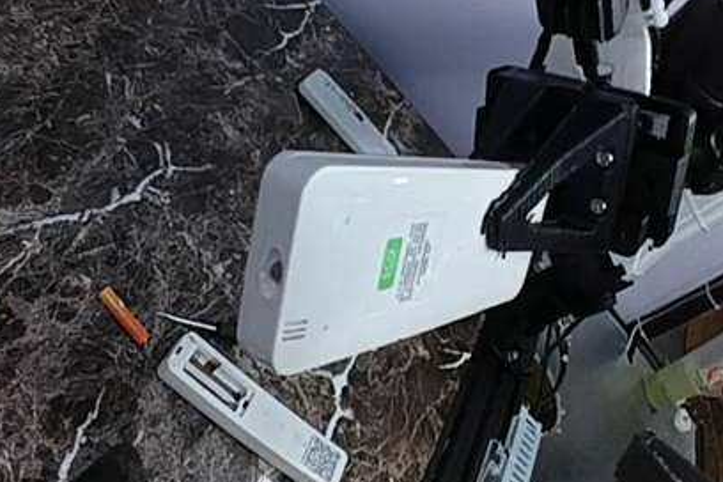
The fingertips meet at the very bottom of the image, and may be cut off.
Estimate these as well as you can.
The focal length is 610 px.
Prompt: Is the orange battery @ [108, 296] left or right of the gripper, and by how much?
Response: 174 mm to the left

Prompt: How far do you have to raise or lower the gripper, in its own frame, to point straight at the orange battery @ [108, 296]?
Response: 143 mm down

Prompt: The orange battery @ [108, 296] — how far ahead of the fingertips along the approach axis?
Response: 231 mm

